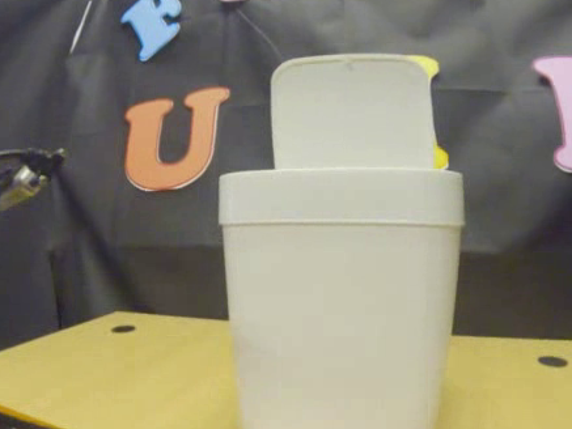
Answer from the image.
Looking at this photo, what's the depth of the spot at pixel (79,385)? The spot at pixel (79,385) lies at roughly 52.5 centimeters from the camera.
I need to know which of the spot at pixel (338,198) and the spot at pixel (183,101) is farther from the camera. Of the pair the spot at pixel (338,198) and the spot at pixel (183,101), the one farther out is the spot at pixel (183,101).
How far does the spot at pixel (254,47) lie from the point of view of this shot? Along the camera's viewing axis, the spot at pixel (254,47) is 100.5 centimeters out.
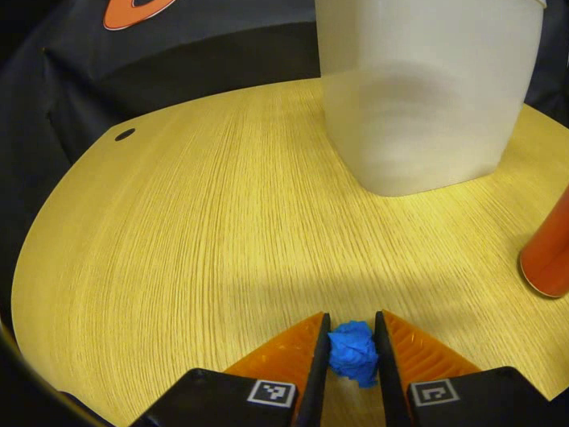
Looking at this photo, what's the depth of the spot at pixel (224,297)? The spot at pixel (224,297) lies at roughly 16.8 centimeters from the camera.
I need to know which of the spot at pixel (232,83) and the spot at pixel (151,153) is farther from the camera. Of the pair the spot at pixel (232,83) and the spot at pixel (151,153), the one farther out is the spot at pixel (232,83).
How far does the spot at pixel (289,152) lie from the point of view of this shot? Along the camera's viewing axis, the spot at pixel (289,152) is 29.5 centimeters out.
